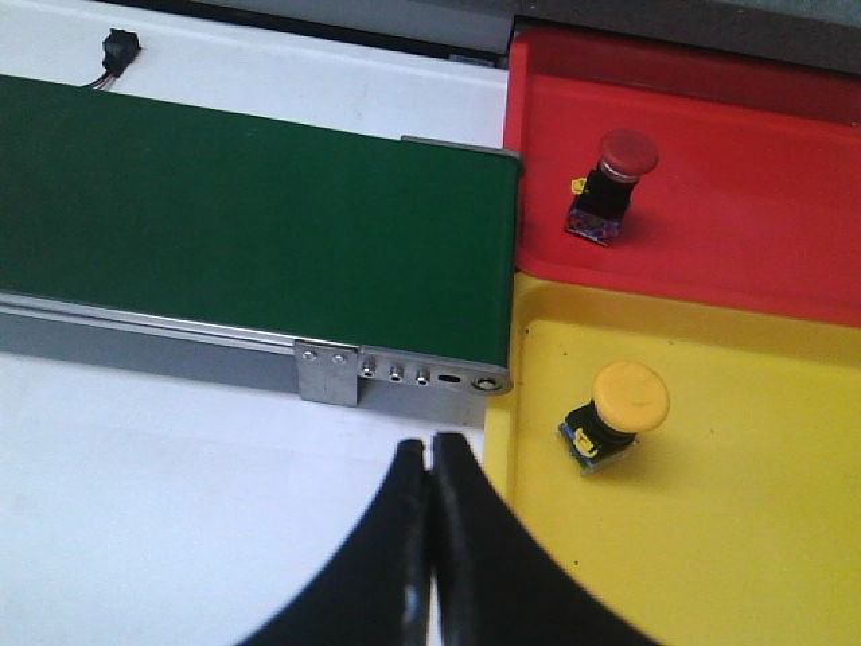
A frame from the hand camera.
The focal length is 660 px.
Before the grasp: does the yellow button @ column 632, row 397 fit within a 2.4 cm grip aperture? Reply YES or NO.
Answer: NO
